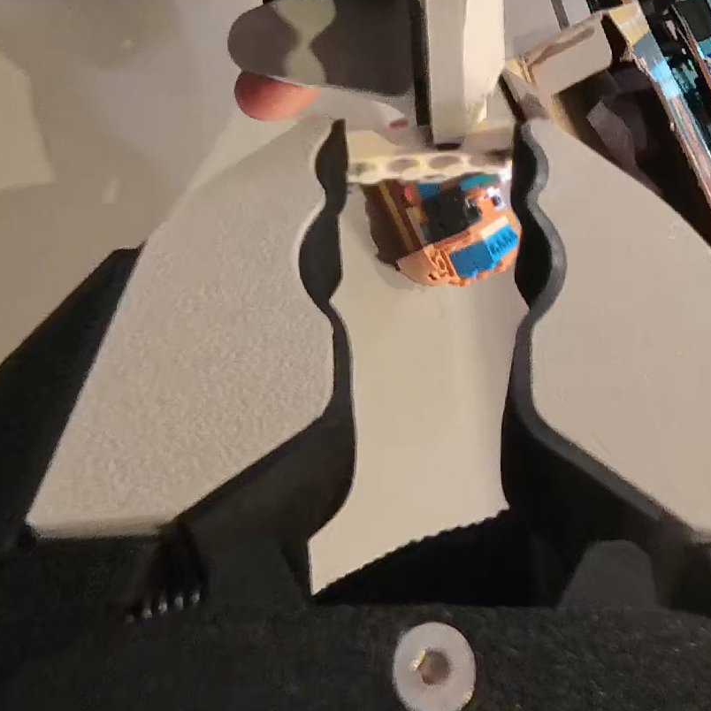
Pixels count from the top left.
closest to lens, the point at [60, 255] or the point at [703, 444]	The point at [703, 444]
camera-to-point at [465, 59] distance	119 mm
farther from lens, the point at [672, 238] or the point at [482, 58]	The point at [482, 58]
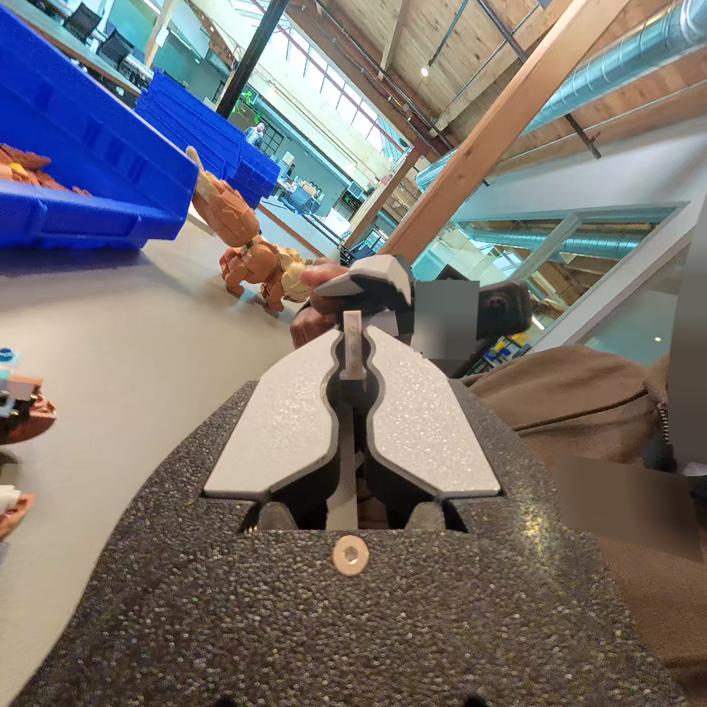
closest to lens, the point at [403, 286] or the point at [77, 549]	The point at [77, 549]
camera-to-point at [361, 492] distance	246 mm
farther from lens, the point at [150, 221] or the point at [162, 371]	The point at [150, 221]
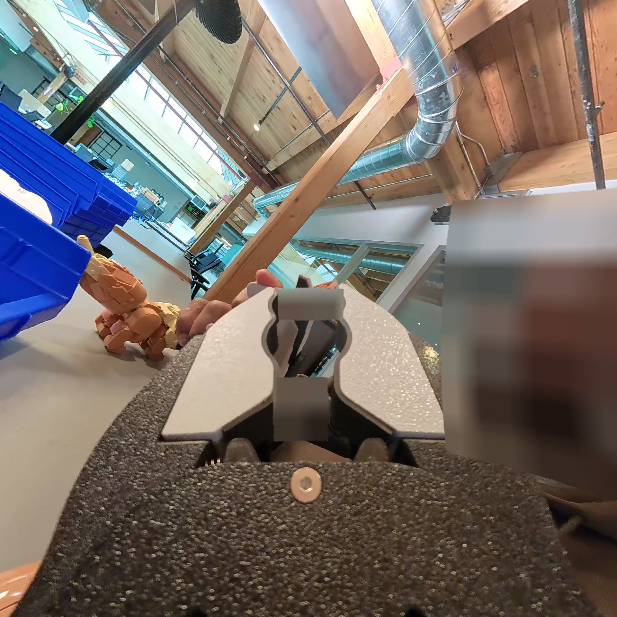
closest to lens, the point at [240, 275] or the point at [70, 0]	The point at [240, 275]
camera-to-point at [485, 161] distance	2404 mm
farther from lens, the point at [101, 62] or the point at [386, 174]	The point at [101, 62]
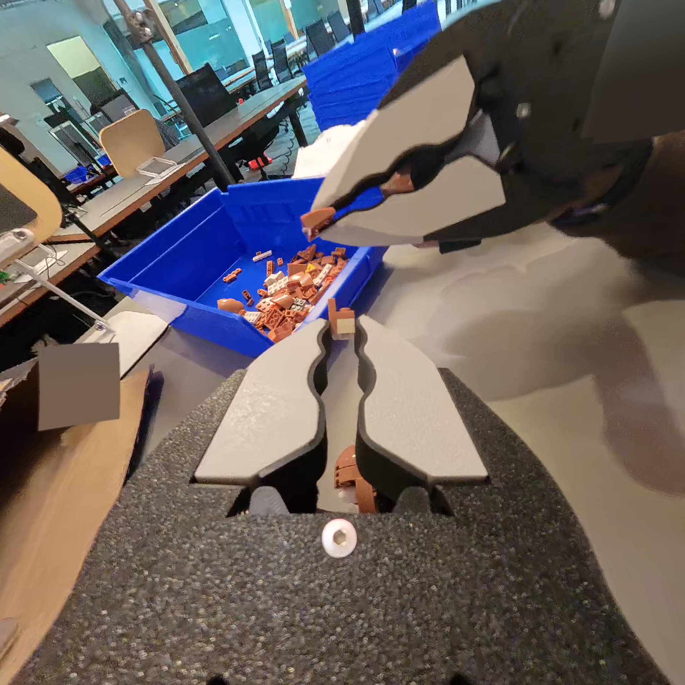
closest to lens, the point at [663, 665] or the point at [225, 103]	The point at [663, 665]
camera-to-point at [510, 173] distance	136 mm
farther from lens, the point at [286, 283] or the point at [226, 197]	The point at [226, 197]
